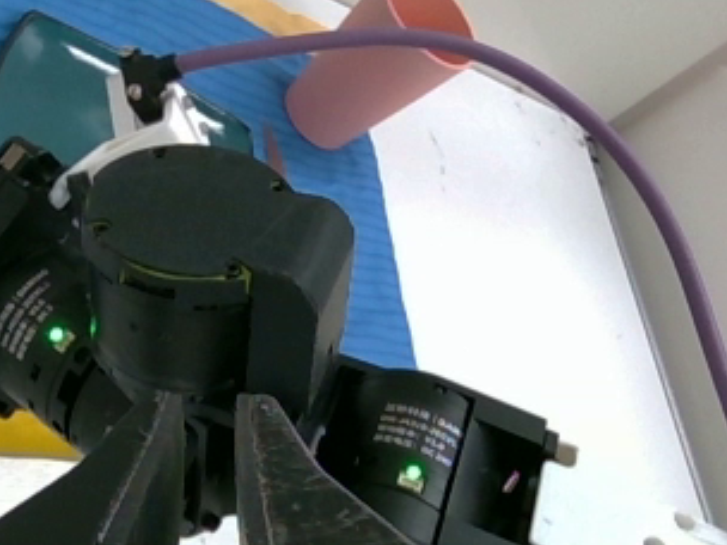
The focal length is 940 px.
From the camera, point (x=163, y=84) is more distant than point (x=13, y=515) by 25.4 cm.
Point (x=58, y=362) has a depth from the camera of 29.6 cm.
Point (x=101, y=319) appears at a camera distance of 24.7 cm.
